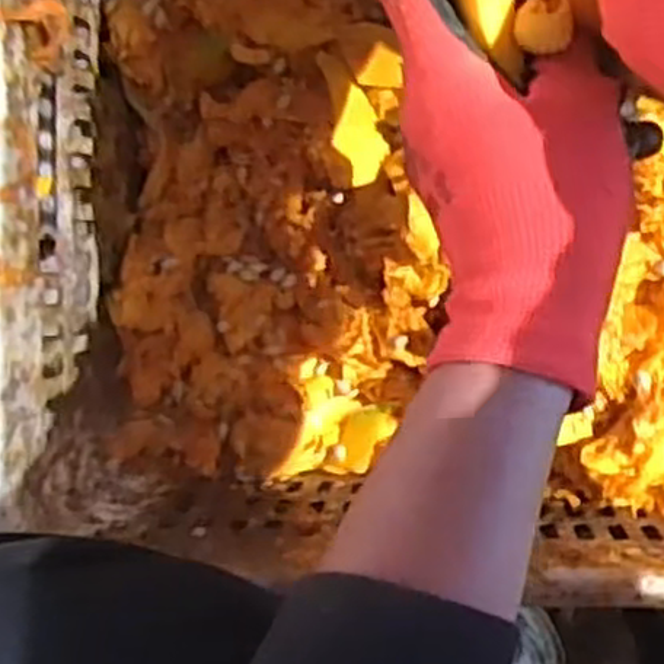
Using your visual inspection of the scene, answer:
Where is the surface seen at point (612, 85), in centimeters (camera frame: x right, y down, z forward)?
(8.8, -7.8, 31.0)

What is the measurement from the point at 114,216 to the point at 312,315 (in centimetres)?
11.5

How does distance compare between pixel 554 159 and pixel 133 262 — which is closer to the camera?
pixel 554 159

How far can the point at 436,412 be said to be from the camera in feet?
0.969

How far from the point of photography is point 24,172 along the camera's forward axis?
1.448 ft

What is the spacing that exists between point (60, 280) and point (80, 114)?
0.259ft

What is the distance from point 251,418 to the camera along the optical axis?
1.830 feet

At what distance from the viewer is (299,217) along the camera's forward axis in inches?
22.01

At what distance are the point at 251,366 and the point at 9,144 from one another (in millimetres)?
181

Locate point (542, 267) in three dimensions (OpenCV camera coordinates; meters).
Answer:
(0.062, -0.019, 0.295)

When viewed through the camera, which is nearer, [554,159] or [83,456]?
[554,159]

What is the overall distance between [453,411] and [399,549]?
0.041 metres

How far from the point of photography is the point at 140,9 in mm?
517

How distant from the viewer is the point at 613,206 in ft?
0.989

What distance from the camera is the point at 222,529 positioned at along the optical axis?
1.597 feet

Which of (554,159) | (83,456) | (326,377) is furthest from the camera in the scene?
(326,377)

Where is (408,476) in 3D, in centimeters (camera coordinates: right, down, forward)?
(2.2, 4.1, 29.3)

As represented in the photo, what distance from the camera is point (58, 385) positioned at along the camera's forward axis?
0.490 metres

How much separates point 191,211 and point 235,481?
14.7 centimetres

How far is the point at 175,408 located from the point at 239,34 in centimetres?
19.7

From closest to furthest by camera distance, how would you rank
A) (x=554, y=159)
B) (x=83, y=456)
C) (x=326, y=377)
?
(x=554, y=159) < (x=83, y=456) < (x=326, y=377)

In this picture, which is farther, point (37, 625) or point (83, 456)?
point (83, 456)

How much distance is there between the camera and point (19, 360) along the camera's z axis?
444 millimetres
